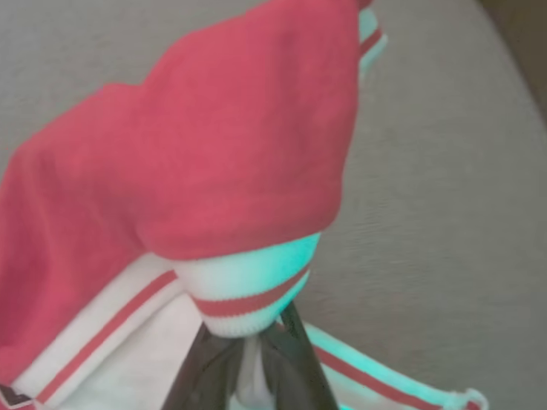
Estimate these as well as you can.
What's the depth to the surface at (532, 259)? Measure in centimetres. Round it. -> Its depth is about 22 centimetres.
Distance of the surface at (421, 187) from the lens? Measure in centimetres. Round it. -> I'd estimate 23 centimetres.
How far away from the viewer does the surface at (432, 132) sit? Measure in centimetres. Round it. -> About 25 centimetres.
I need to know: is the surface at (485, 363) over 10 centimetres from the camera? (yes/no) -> Yes
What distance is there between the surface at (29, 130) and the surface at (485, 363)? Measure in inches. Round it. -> Somewhere around 12 inches.
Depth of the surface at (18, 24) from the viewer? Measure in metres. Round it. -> The surface at (18, 24) sits about 0.27 metres away.
